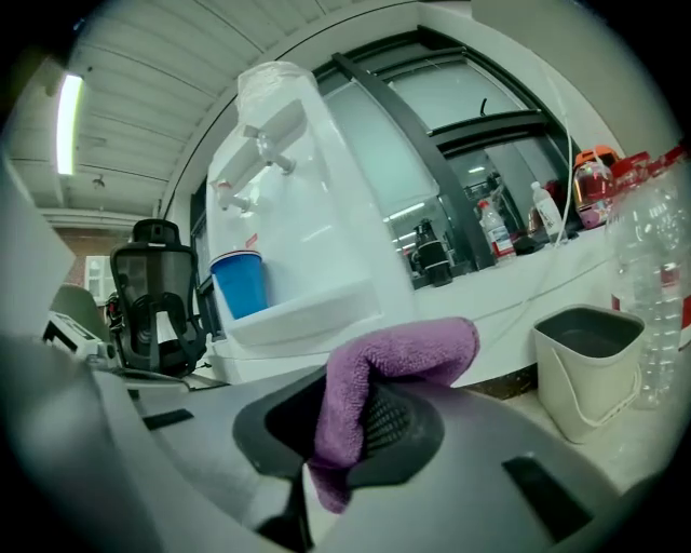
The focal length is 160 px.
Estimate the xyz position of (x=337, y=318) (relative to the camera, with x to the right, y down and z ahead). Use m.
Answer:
(-0.007, 0.030, 0.133)

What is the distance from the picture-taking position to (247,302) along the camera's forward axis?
179mm

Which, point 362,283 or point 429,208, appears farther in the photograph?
point 429,208

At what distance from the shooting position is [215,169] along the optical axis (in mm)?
242

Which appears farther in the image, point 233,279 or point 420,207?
point 420,207

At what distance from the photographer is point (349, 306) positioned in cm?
12.9

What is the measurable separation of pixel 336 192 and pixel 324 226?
0.043 meters

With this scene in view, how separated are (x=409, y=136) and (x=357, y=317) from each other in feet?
3.135

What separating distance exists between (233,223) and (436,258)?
61.1cm

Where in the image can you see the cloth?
[395, 363]

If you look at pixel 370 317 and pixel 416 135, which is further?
pixel 416 135

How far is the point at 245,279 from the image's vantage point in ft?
0.580

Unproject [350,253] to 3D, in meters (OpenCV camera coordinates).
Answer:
(0.005, -0.029, 0.162)

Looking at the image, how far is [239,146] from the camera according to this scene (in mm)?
204

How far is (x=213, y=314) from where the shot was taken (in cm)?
165.6

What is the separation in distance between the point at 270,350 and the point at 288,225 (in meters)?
0.160

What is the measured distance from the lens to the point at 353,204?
135 mm

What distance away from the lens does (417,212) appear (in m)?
0.714
